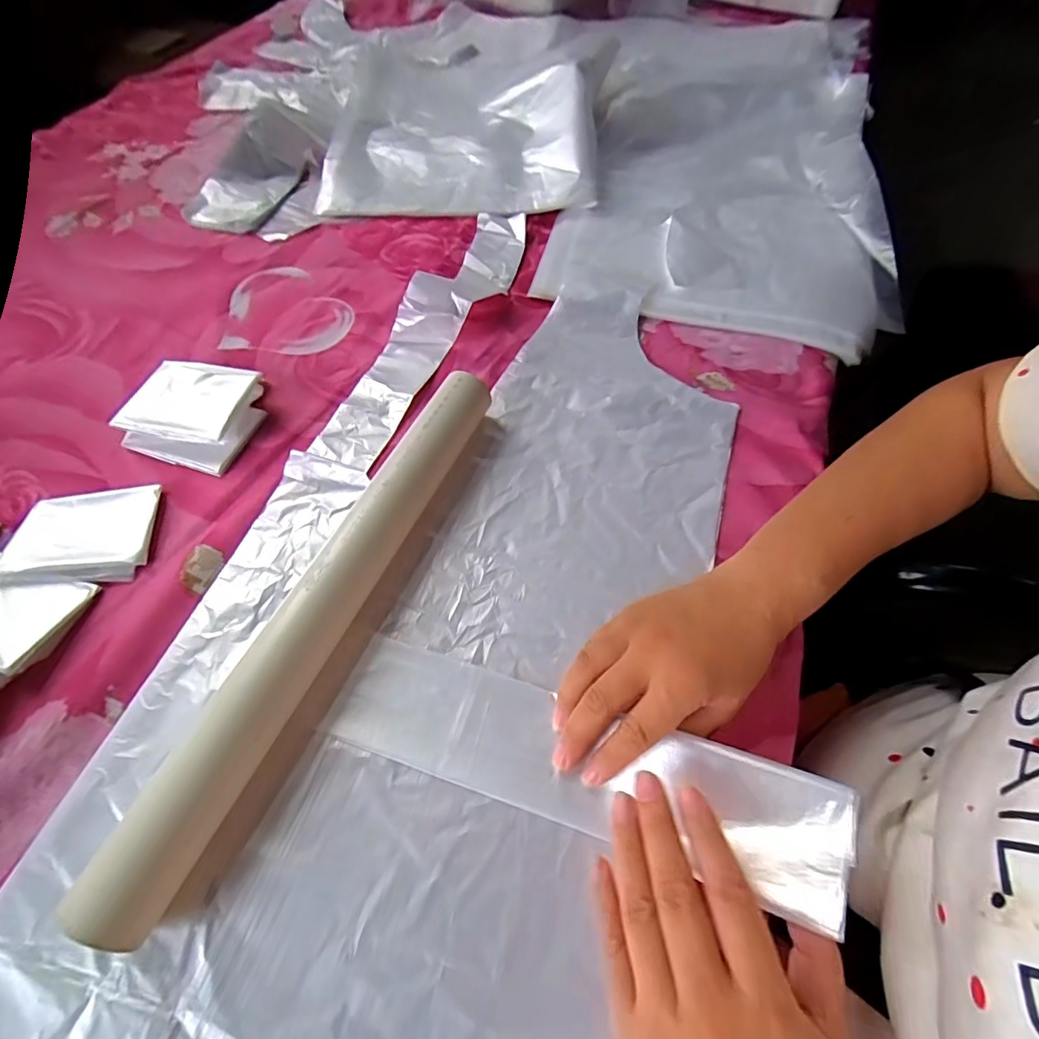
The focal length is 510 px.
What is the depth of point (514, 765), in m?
0.251
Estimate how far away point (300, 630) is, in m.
0.283
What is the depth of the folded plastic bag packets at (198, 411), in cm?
39.0
